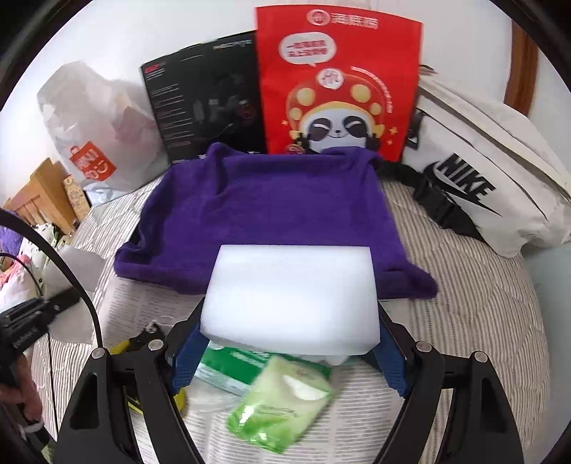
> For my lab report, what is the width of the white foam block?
5.1 cm
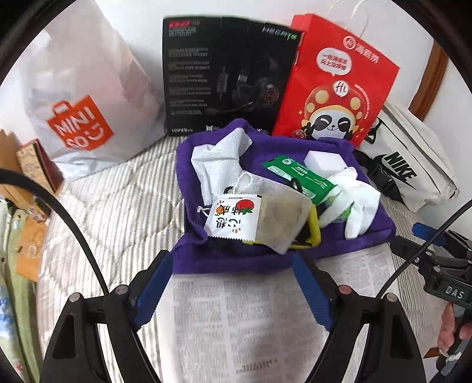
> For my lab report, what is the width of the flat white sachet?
6.3 cm
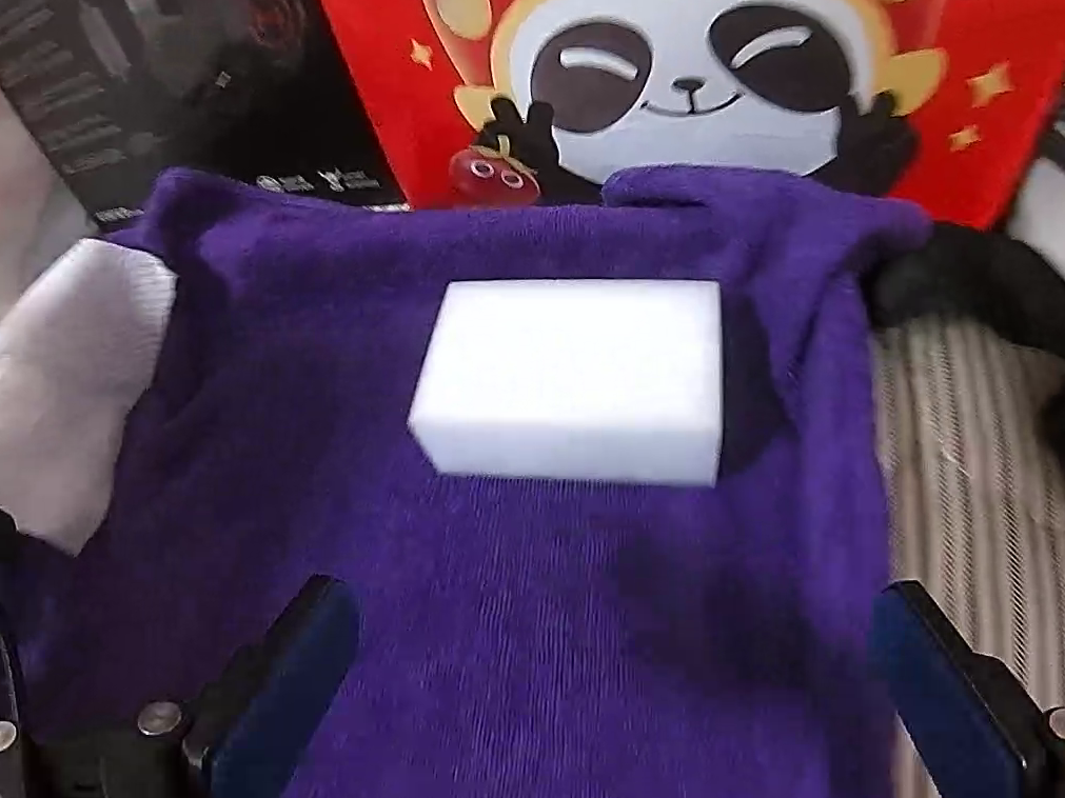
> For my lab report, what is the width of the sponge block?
5.7 cm
